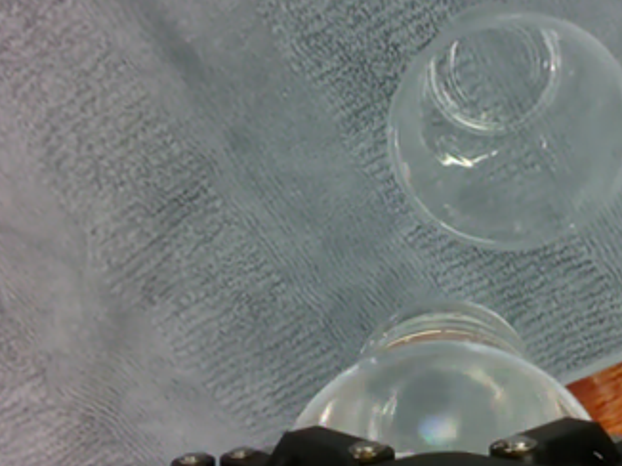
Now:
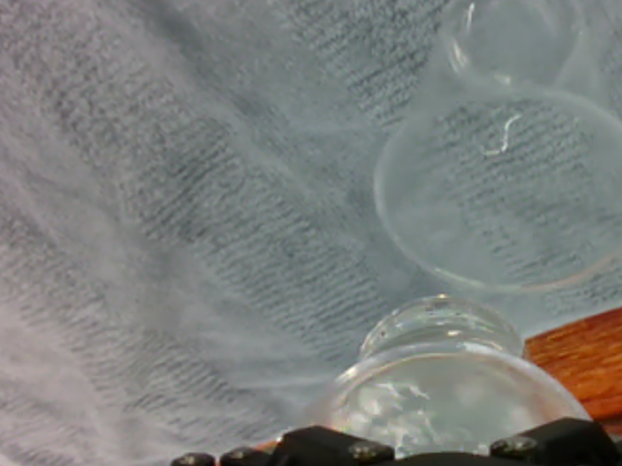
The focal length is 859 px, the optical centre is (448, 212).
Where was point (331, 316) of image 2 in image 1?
[288, 394]
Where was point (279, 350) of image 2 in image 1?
[226, 443]
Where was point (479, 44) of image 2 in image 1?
[461, 78]
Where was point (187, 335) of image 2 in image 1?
[127, 425]
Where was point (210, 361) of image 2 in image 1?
[147, 461]
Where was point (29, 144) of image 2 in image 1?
[6, 183]
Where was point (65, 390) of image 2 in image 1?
out of view
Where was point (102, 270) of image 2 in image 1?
[49, 339]
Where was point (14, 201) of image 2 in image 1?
out of view
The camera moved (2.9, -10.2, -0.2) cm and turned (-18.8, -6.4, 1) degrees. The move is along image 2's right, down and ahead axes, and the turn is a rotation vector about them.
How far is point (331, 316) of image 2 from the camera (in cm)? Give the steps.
In image 1: (288, 394)
Lens distortion: small
Without the rotation = (288, 394) rotated by (18.8, 6.4, -1) degrees = (389, 110)
Shift in y = 110 - 316 = -206 px
Pixels from centre = 110 - 212 = -102 px
Depth = (focal length × move down - pixels from centre × move ahead) / shift = (859 × (-10.2) - (-102) × (-0.2)) / (-206) = (-8761.8 - 20.4) / (-206) = -8782.2 / (-206) = 42.6 cm
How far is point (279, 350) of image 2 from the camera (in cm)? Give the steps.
In image 1: (226, 443)
Lens distortion: small
Without the rotation = (226, 443) rotated by (18.8, 6.4, -1) degrees = (334, 156)
Shift in y = 156 - 350 = -194 px
Pixels from centre = 156 - 212 = -56 px
Depth = (focal length × move down - pixels from centre × move ahead) / shift = (859 × (-10.2) - (-56) × (-0.2)) / (-194) = (-8761.8 - 11.2) / (-194) = -8773 / (-194) = 45.2 cm
